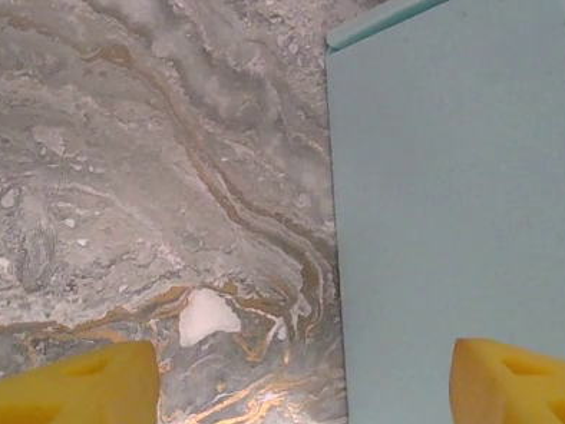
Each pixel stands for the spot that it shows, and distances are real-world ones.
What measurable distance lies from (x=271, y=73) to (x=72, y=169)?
0.256 ft

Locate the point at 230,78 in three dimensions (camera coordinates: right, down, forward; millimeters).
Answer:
(-19, -48, 197)

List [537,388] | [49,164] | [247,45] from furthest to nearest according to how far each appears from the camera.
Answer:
[247,45]
[49,164]
[537,388]

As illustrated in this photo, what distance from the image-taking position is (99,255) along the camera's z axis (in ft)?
0.58

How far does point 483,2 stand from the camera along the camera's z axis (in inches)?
5.62

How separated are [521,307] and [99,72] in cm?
14.1

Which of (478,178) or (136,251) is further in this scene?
(136,251)

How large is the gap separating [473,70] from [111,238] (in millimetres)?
119

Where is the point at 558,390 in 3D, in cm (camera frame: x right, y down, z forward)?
(3.5, 2.3, 7.2)

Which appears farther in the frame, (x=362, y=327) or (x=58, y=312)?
(x=362, y=327)

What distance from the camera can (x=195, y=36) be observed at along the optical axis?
0.628 feet

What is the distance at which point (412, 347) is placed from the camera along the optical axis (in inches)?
7.22

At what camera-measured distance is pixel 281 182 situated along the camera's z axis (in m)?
0.21

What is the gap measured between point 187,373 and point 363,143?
0.10 meters

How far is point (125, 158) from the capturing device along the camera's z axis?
181 millimetres

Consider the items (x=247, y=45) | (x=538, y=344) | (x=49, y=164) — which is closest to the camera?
(x=538, y=344)

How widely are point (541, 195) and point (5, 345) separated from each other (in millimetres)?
151

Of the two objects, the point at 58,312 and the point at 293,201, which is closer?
the point at 58,312

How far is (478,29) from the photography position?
0.477 feet

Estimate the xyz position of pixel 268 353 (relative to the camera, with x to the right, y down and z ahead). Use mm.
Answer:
(-5, 49, 203)

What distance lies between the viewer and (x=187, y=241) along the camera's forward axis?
0.19 metres

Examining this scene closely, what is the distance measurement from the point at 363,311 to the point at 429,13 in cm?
10.4

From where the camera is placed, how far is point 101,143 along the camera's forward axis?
0.18 metres
